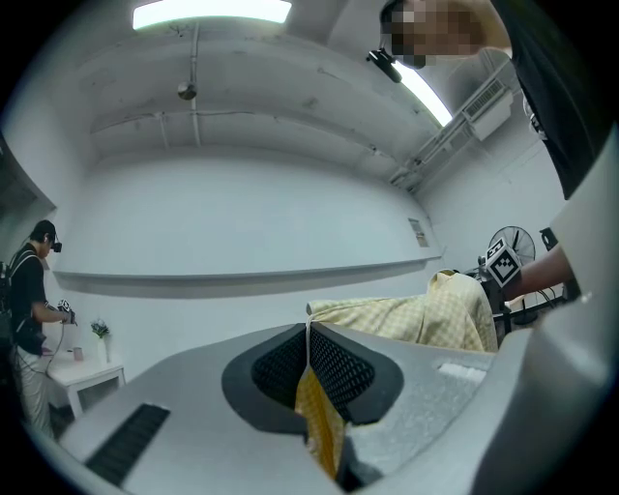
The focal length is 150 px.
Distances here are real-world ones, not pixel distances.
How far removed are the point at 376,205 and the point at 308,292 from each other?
156.5cm

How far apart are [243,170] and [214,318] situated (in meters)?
1.411

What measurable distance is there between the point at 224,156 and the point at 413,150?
2.951 metres

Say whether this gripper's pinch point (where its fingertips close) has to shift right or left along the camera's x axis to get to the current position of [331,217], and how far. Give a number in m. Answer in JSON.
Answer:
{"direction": "right", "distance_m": 0.215}

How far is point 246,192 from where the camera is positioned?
4.171 ft

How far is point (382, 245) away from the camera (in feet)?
5.478

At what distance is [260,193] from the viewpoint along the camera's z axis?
132.7 cm

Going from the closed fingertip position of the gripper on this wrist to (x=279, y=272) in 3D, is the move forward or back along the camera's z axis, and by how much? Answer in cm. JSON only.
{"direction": "forward", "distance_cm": 100.5}

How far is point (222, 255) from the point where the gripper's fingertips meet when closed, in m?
1.110

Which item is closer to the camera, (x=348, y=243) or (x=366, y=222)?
(x=348, y=243)

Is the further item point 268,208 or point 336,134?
point 336,134

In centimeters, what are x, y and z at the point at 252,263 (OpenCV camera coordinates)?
(-43.5, 11.7, 106.5)

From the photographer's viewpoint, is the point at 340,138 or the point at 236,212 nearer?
the point at 236,212

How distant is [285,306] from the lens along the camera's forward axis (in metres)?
1.112

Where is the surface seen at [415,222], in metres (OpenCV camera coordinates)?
(1.855, -0.448, 2.246)

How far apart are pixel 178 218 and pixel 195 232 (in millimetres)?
220

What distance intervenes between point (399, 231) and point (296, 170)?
1.652 m

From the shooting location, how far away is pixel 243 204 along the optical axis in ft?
3.997

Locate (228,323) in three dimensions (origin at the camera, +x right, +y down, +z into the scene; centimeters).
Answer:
(-59.4, 55.0, 91.9)

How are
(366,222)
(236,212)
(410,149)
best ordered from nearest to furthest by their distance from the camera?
(236,212) → (366,222) → (410,149)

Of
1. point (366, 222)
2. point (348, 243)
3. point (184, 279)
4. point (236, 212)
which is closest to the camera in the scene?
point (184, 279)

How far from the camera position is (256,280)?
3.625 ft

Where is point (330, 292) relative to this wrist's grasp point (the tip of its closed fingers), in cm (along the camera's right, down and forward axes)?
(17.3, 35.0, 117.8)

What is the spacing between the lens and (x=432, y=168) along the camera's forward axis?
2224 mm

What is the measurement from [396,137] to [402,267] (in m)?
2.018

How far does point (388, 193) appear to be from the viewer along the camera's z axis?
88.24 inches

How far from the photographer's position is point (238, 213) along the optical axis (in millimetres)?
1171
